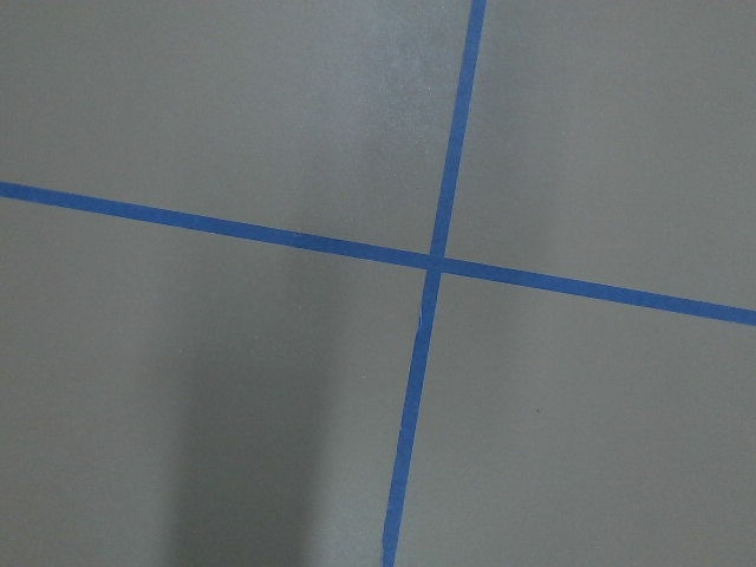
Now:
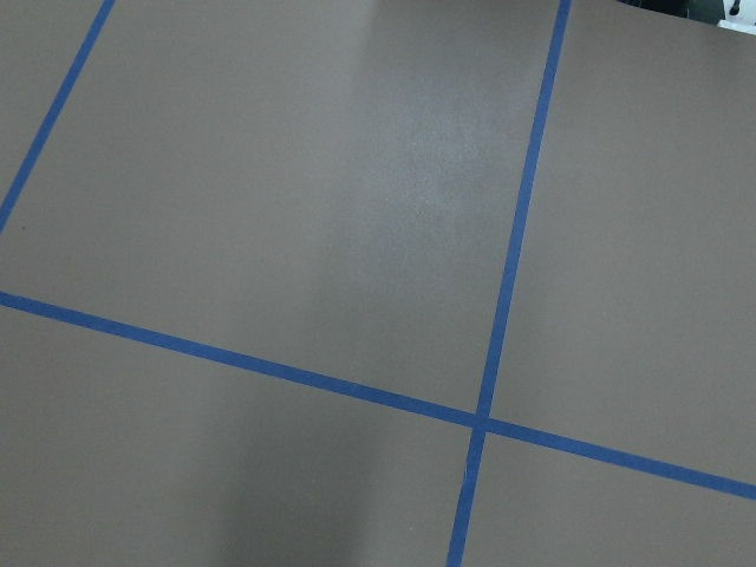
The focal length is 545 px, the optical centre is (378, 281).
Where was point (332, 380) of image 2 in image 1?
[268, 230]
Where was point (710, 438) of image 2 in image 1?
[686, 262]
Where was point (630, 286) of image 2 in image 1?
[600, 101]
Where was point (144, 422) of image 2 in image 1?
[66, 289]
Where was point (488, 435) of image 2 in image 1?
[443, 275]
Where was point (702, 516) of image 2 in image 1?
[675, 343]
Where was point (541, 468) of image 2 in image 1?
[502, 306]
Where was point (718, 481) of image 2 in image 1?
[694, 306]
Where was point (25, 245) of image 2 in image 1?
out of view
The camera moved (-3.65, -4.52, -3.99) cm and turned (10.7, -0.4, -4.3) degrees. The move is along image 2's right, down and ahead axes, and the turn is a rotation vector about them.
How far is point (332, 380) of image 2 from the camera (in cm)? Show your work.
Match in image 1: (268, 230)
Lens distortion: small
Corrected for the turn = (268, 230) rotated by (-10.7, 0.4, 4.3) degrees = (272, 324)
Disparity in x = 272 - 332 = -60 px
Pixels from centre = 272 - 378 = -106 px
Depth = (focal length · move right - pixels from centre · move ahead) / disparity = (545 · (-3.65) - (-106) · (-3.99)) / (-60) = (-1989.25 - 422.94) / (-60) = -2412.19 / (-60) = 40.2 cm
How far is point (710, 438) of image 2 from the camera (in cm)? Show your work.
Match in image 1: (686, 262)
Lens distortion: small
Corrected for the turn = (686, 262) rotated by (-10.7, 0.4, 4.3) degrees = (692, 388)
Disparity in y = 388 - 438 = -50 px
Pixels from centre = 388 - 281 = 107 px
Depth = (focal length · move down - pixels from centre · move ahead) / disparity = (545 · (-4.52) - 107 · (-3.99)) / (-50) = (-2463.4 - (-426.93)) / (-50) = -2036.47 / (-50) = 40.7 cm
